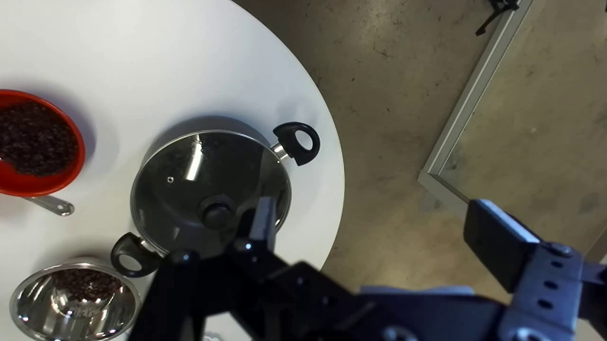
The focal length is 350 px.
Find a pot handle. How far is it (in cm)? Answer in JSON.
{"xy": [285, 130], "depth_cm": 53.4}
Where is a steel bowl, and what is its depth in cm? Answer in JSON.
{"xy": [55, 315], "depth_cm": 61.1}
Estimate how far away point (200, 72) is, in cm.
56.0
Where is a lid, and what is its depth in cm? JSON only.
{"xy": [205, 179], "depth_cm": 52.4}
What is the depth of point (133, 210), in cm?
52.0
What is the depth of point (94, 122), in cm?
54.9
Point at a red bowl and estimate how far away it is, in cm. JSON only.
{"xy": [20, 185], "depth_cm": 47.9}
